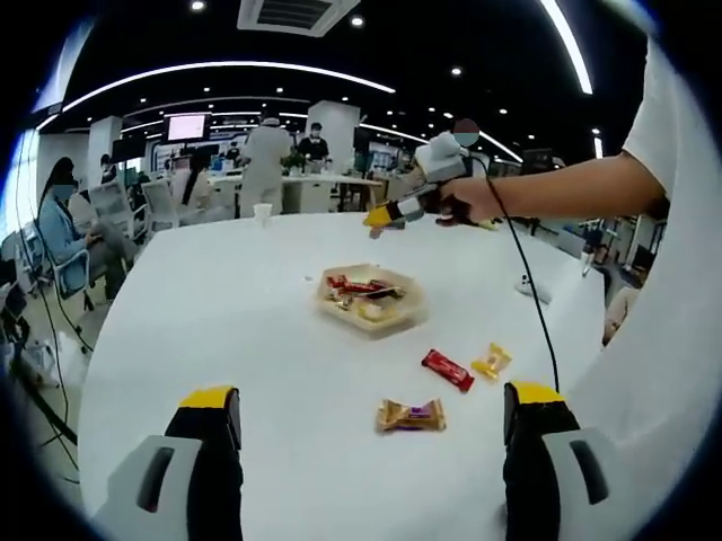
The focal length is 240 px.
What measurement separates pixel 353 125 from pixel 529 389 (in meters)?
6.27

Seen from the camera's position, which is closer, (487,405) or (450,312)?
(487,405)

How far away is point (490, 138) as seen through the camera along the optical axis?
4.56m

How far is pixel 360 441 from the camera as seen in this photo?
21.8 cm

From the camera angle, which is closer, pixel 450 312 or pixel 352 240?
pixel 450 312

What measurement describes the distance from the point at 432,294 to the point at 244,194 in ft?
7.06

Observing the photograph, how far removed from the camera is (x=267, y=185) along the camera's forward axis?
2028 mm

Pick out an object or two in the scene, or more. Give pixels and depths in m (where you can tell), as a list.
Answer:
- dark ceiling [474,45]
- air vent [296,14]
- counter [305,180]: 2.560 m

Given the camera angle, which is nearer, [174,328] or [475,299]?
[174,328]

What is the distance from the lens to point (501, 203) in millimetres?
300

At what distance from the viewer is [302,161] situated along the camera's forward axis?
2913 millimetres

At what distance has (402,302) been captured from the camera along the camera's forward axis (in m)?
0.46

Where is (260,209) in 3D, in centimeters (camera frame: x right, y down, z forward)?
(-39.1, -24.7, 78.6)

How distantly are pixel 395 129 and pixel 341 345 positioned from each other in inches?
258.24

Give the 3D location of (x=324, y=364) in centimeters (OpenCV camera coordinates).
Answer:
(-6.0, 12.3, 31.6)

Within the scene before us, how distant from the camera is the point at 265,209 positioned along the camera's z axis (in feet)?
2.61

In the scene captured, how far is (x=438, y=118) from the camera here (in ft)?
15.88

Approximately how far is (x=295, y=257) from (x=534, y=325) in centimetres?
63.4
